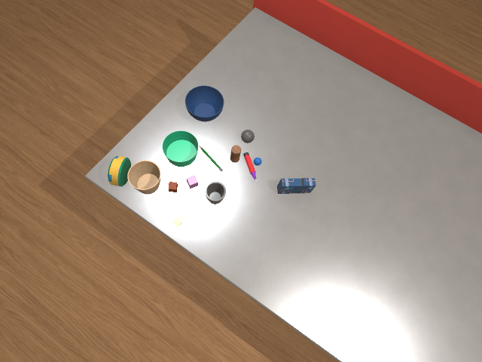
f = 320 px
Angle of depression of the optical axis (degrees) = 66
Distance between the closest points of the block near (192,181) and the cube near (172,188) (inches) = 1.1
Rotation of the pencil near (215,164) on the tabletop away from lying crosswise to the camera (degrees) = 48
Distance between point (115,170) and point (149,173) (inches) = 4.3
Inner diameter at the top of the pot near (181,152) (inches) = 4.2
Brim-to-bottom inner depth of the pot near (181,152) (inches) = 1.7
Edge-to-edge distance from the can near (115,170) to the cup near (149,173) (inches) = 0.6
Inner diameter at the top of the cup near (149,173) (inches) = 3.4
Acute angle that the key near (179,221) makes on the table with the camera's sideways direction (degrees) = 38
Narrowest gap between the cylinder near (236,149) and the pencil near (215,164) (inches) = 1.6
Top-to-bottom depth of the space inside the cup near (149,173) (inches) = 2.4
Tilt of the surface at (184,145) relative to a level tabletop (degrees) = 0
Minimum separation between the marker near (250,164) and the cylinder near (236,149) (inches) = 0.5
